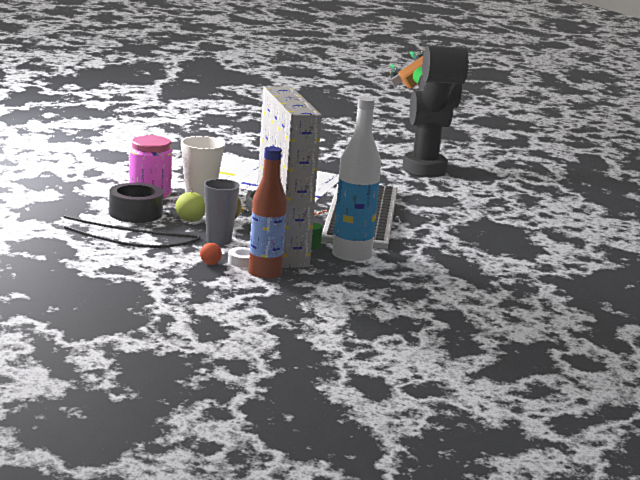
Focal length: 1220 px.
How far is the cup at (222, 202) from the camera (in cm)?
232.7
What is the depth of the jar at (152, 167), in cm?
246.9
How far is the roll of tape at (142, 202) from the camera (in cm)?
234.8
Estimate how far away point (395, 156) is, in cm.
295.0
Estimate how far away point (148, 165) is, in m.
2.48
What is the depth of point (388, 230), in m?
2.41
